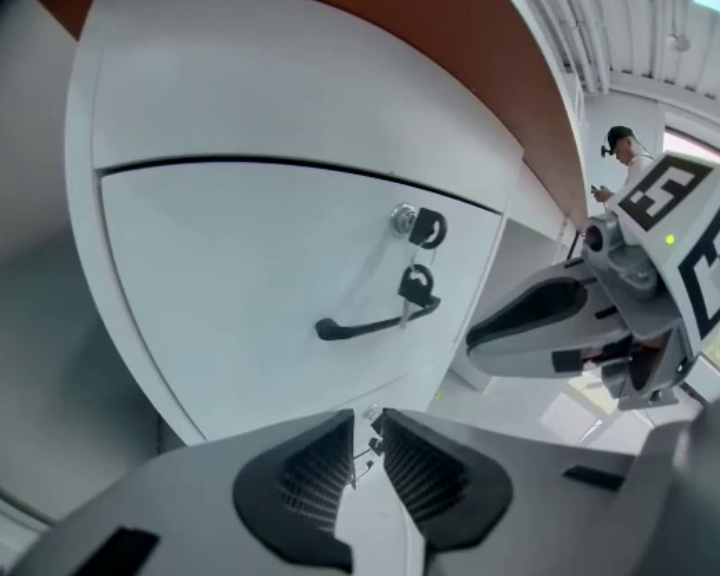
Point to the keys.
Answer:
(414, 287)

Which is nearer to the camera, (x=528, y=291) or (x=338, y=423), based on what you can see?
(x=338, y=423)

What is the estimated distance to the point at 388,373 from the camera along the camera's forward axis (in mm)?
199

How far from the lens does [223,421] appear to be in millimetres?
112

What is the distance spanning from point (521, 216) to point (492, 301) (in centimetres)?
51.5

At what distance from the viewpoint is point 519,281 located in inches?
23.21

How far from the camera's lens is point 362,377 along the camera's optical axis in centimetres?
17.7

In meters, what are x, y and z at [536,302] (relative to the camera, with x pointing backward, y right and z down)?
(-0.138, 0.143, 0.009)

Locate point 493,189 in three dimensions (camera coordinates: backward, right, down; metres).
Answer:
(-0.171, 0.125, -0.097)

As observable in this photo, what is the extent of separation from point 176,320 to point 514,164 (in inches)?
11.96

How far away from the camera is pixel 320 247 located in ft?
0.363

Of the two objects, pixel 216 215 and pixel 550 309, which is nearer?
pixel 216 215

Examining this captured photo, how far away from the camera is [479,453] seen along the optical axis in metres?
0.056

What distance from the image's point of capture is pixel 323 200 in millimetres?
102

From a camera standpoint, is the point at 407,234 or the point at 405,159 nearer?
the point at 405,159

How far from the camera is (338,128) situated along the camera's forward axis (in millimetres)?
84

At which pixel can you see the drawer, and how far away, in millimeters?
(261, 276), 99 millimeters

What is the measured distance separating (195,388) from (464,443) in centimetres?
14.0
